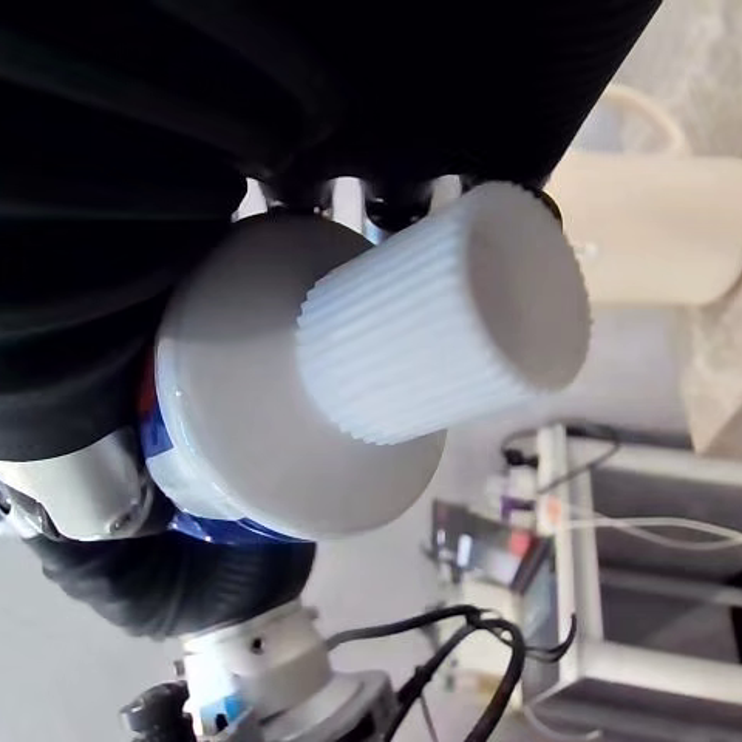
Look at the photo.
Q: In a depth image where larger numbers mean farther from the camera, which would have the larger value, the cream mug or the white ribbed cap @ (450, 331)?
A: the cream mug
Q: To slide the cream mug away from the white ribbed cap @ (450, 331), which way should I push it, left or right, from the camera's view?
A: right
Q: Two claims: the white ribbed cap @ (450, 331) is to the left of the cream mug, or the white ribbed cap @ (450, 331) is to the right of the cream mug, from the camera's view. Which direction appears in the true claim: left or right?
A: left
